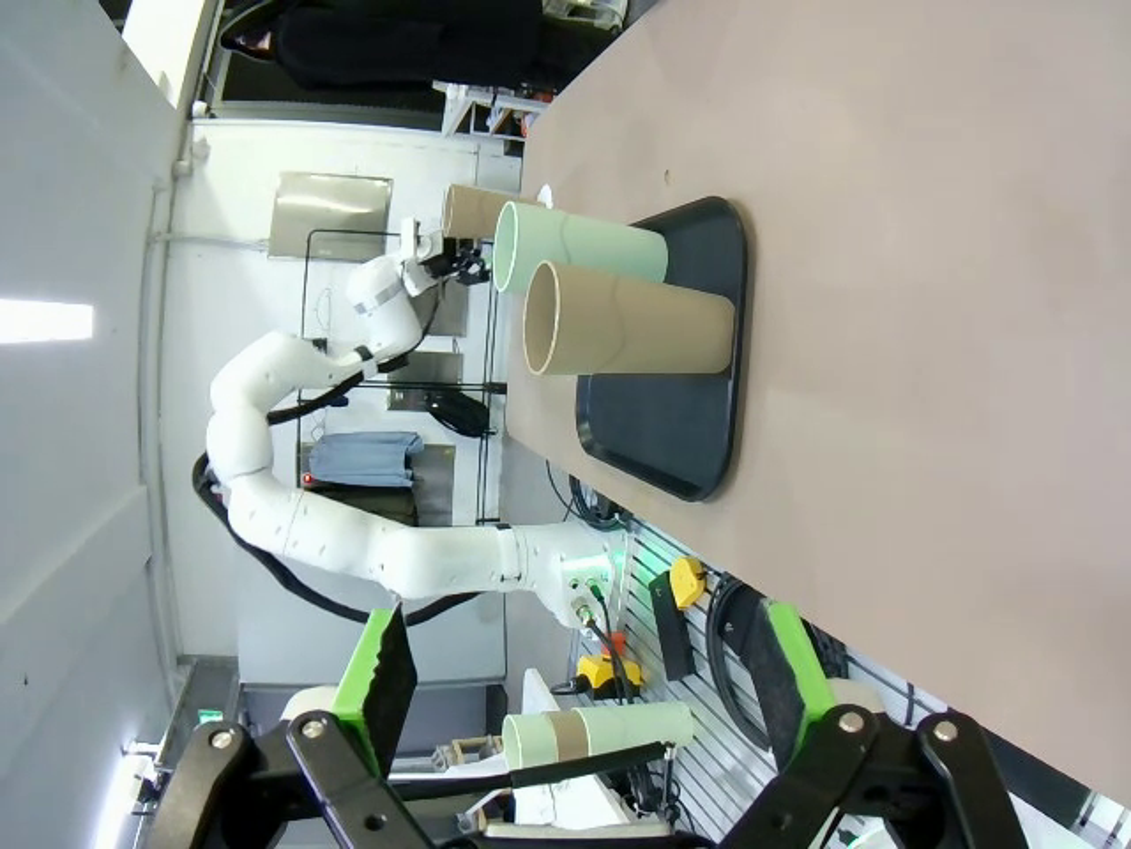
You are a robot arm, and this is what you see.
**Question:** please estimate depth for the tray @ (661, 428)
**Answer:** 0.62 metres

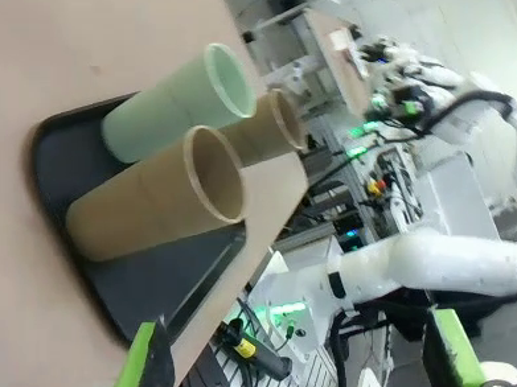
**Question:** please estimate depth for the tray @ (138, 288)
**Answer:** 0.47 metres

